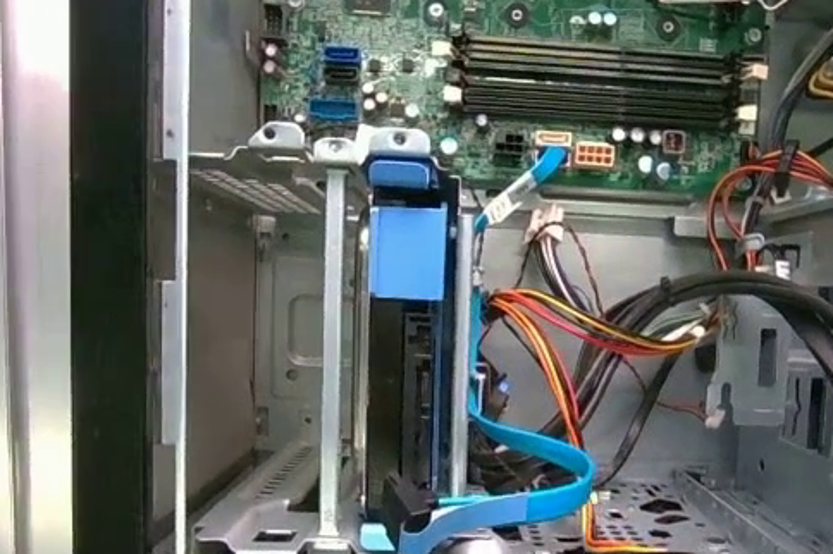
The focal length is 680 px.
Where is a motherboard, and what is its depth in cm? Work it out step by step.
Position in the image: (512, 42)
Edges: (260, 45), (743, 66)
Span in the image = √((743 − 260)² + (66 − 45)²) = 483 px
Physical span ≈ 23.4 cm
Depth = focal length × physical span / span in the image = 680 × 23.4 / 483 = 32.9 cm
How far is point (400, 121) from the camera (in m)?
0.33
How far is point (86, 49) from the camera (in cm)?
17.2
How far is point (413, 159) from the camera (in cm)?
19.8
